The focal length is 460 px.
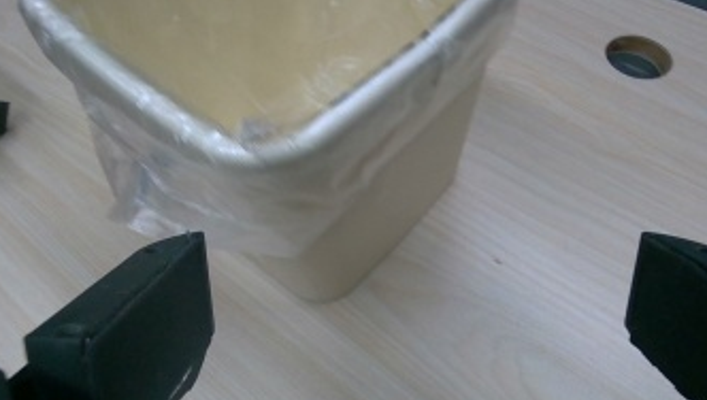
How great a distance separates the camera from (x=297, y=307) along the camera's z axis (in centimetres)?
26.6

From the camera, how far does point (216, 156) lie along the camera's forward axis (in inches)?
5.49

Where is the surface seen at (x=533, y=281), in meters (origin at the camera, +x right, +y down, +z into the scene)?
(0.105, 0.048, 0.262)

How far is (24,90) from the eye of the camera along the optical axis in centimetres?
37.8

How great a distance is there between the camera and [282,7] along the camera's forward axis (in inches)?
11.67

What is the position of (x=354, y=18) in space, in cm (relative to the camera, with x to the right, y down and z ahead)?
(0.1, -11.3, 29.2)

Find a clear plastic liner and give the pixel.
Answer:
[245, 192]

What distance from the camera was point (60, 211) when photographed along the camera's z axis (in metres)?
0.31

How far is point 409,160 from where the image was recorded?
0.21 meters

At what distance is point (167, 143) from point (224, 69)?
150 mm

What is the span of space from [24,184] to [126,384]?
1.078 ft

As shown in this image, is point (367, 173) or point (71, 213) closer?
point (367, 173)

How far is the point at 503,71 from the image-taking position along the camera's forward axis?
35.4 cm

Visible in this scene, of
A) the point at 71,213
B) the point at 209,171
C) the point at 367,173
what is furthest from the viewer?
the point at 71,213

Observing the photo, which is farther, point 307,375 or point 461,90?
point 307,375

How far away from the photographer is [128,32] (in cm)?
23.0

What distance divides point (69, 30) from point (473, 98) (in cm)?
17.7

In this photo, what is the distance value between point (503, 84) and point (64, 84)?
34.2cm
